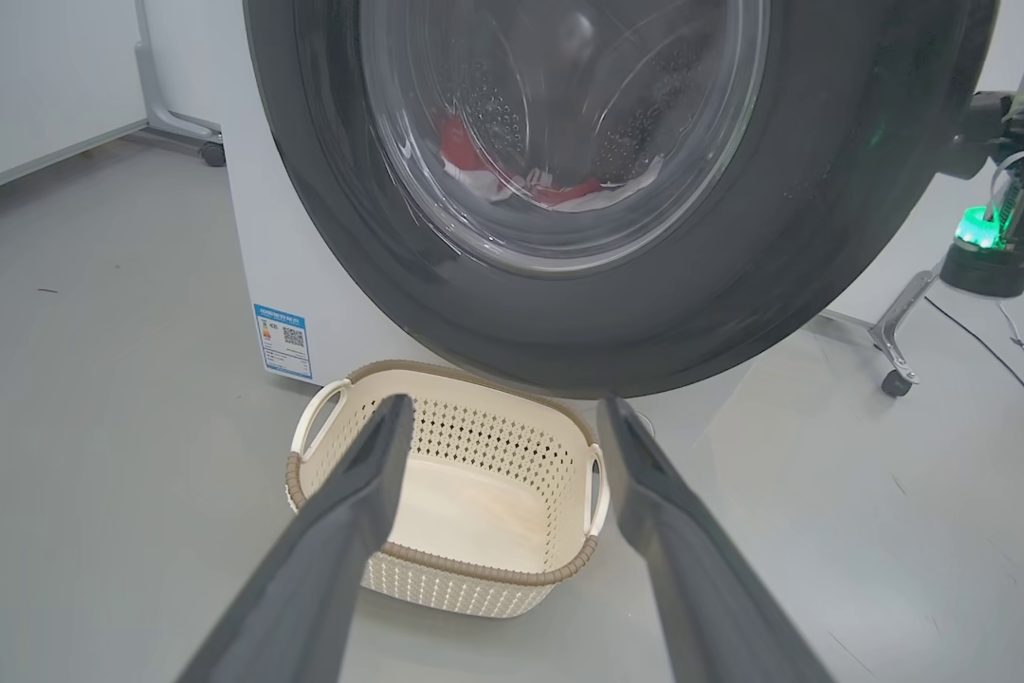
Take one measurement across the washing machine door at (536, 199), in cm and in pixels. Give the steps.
Actual span ≈ 46.7 cm
Edges: (301, 199), (919, 199)
Span in the image = 919 − 301 = 618 px
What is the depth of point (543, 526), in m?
0.589
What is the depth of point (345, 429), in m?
0.524
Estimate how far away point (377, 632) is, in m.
0.469
